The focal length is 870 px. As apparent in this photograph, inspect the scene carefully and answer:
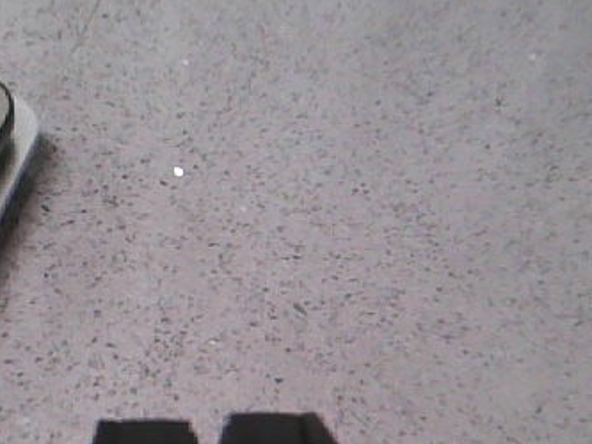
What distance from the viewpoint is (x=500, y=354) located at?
335 millimetres

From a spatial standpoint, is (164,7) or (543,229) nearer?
(543,229)

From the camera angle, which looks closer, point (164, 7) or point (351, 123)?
point (351, 123)

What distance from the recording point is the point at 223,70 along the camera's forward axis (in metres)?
0.42

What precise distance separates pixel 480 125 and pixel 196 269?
0.17 meters

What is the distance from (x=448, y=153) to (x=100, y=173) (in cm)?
15.9

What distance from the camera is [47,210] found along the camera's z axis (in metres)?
0.34

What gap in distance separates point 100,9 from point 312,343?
0.21m

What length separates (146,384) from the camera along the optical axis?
293 mm

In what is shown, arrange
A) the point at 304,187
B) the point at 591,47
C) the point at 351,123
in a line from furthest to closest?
the point at 591,47
the point at 351,123
the point at 304,187

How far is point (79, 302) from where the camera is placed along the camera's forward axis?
0.31 metres

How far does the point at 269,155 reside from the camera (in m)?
0.38

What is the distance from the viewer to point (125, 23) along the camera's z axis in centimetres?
42.8

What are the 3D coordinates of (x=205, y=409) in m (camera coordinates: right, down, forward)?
(-0.030, 0.063, 0.291)

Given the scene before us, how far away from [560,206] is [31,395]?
24.2cm

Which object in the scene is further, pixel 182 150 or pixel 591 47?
pixel 591 47

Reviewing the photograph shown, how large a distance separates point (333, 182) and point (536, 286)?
0.09 meters

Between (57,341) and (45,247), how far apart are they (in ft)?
0.14

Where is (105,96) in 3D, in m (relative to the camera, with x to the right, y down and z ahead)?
(-0.085, -0.057, 0.388)

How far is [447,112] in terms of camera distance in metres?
0.43

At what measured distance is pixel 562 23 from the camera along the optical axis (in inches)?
19.83

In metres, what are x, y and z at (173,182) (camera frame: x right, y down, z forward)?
(-0.051, -0.017, 0.361)

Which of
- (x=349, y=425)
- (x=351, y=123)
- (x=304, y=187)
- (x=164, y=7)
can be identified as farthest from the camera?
(x=164, y=7)
